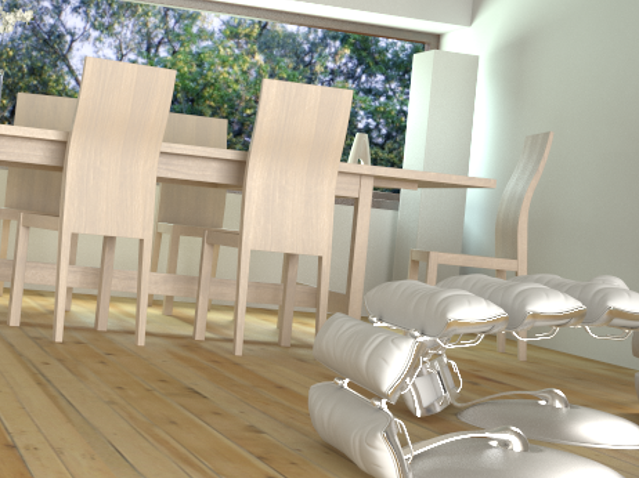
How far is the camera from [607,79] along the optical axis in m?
6.09

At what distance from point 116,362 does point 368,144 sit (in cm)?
373

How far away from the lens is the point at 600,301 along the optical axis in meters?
2.50

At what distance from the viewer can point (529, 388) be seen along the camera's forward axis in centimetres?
447

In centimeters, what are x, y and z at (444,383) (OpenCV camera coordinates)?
(35, 41, 360)

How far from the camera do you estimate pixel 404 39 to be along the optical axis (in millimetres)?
7764

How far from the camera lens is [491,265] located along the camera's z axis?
18.0 feet

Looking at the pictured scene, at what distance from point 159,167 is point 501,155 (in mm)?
2814

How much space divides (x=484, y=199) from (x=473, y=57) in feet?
2.66

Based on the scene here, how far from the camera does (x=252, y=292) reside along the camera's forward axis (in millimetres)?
5319

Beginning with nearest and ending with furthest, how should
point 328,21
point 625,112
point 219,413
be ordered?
point 219,413
point 625,112
point 328,21

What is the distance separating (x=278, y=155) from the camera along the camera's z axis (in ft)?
14.9

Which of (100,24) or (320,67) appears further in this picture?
(320,67)

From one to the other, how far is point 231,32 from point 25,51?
1.26 metres

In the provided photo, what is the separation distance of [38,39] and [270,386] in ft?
12.7

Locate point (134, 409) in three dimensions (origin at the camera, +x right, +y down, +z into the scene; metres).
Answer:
(-0.46, 0.42, 3.03)

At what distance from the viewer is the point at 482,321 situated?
2.40 meters

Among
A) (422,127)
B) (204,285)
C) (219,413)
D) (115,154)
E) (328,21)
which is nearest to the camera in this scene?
(219,413)

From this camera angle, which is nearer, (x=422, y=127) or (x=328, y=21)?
(x=422, y=127)

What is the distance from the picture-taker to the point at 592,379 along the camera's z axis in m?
5.06

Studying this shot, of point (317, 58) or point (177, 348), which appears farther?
point (317, 58)

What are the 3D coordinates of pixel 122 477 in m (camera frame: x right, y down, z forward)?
(-0.36, 0.44, 2.26)

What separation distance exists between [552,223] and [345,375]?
395 centimetres
